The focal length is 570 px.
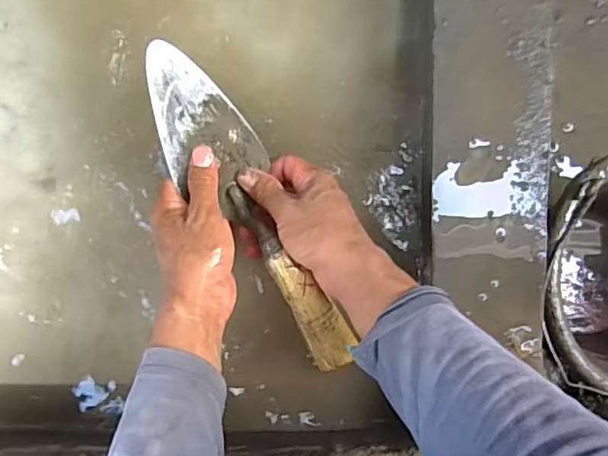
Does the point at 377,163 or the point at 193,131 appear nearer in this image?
the point at 193,131

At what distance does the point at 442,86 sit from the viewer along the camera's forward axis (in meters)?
0.51

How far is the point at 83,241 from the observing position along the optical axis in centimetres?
54.1

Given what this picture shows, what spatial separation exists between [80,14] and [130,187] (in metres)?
0.17

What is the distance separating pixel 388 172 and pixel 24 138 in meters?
0.35

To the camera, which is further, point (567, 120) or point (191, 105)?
point (567, 120)

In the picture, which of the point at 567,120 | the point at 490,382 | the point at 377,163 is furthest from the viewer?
the point at 567,120

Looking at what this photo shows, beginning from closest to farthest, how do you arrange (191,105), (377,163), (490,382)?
(490,382), (191,105), (377,163)

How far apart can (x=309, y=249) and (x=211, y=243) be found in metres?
0.08

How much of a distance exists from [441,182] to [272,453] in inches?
11.03

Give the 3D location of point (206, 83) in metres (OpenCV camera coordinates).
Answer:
(-0.081, -0.122, 0.480)

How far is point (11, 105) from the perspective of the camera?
0.55 meters

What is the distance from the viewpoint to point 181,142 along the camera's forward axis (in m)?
0.48

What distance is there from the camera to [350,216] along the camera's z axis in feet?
1.51

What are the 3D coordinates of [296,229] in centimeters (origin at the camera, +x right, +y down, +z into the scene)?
(-0.6, 0.2, 45.5)

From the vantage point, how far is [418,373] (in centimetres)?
36.3

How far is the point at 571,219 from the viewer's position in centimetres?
53.4

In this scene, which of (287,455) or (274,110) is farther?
(274,110)

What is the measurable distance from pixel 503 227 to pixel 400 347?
0.627 feet

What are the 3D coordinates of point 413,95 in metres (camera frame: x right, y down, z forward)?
(0.105, -0.126, 0.542)

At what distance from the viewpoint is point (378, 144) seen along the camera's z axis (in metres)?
0.54

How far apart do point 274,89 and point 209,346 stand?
0.853 feet

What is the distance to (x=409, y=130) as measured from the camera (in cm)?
53.9
